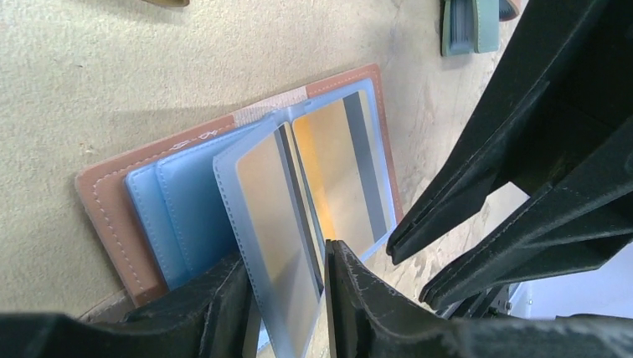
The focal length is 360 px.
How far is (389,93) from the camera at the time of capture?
0.771ft

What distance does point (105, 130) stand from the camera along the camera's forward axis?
0.360ft

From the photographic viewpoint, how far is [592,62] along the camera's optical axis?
0.13m

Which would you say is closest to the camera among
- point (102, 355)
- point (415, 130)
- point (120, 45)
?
point (102, 355)

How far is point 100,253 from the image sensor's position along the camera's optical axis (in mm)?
112

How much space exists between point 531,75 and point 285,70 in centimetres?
9.8

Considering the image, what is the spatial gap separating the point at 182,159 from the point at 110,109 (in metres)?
0.03

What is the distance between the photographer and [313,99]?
17.0 centimetres

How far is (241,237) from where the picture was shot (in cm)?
11.1

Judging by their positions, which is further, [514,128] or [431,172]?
[431,172]

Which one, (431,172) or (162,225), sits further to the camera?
(431,172)

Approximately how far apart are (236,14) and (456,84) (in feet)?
0.77

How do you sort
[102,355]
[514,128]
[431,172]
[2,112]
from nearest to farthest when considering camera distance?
[102,355] → [2,112] → [514,128] → [431,172]

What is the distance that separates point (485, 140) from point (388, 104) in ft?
0.35

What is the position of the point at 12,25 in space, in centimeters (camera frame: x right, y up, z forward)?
(-7.8, 3.9, 9.2)

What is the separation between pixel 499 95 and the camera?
0.441ft

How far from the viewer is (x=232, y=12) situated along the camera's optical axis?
0.14 m

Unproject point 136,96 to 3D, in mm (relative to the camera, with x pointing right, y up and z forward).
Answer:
(-58, 27, 116)

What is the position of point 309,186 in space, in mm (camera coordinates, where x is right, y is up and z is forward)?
(-3, -4, 166)

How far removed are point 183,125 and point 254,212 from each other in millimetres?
42

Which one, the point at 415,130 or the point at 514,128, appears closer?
the point at 514,128

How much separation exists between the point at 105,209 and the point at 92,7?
0.197ft

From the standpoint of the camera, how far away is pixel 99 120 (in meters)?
0.11
